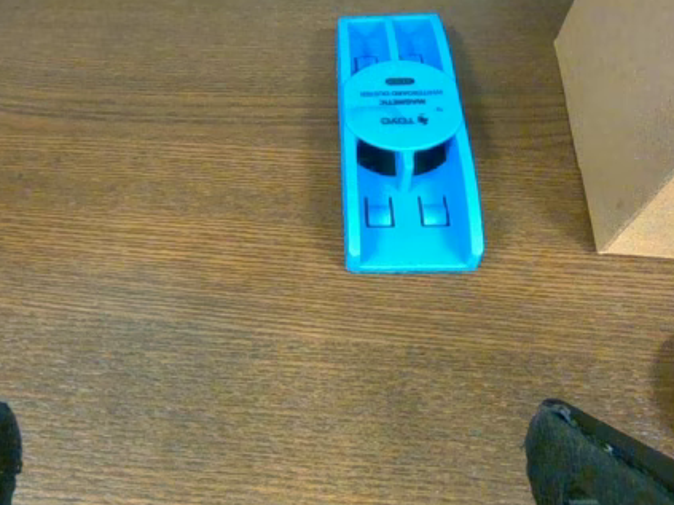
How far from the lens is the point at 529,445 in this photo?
101mm

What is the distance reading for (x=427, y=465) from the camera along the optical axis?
18.2cm

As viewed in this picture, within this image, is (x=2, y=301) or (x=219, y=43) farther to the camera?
(x=219, y=43)

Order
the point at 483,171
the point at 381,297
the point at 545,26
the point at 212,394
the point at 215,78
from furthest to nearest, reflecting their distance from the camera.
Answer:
the point at 545,26, the point at 215,78, the point at 483,171, the point at 381,297, the point at 212,394

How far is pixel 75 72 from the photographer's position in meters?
0.275

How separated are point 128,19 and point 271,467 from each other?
267 mm

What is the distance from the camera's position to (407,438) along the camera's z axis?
18.6cm

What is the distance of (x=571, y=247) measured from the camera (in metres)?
0.227

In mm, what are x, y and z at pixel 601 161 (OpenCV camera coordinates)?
(109, -38, 226)

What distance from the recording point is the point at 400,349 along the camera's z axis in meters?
0.202

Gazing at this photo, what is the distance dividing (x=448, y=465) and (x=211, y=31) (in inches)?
10.09

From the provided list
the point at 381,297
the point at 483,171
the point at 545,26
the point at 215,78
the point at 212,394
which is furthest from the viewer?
the point at 545,26

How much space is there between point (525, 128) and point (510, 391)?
0.428 ft

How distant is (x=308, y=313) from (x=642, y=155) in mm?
135

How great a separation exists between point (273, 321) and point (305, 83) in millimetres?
135

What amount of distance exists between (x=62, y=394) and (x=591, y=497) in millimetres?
178

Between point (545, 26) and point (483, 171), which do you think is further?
point (545, 26)

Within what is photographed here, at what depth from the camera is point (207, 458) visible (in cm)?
18.0

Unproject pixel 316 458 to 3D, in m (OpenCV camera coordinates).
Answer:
(-0.008, 0.072, 0.182)

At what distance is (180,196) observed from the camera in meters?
0.235

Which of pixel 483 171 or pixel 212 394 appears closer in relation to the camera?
pixel 212 394

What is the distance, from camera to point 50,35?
0.290m

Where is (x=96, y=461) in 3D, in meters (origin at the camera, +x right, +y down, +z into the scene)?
(-0.086, 0.075, 0.177)
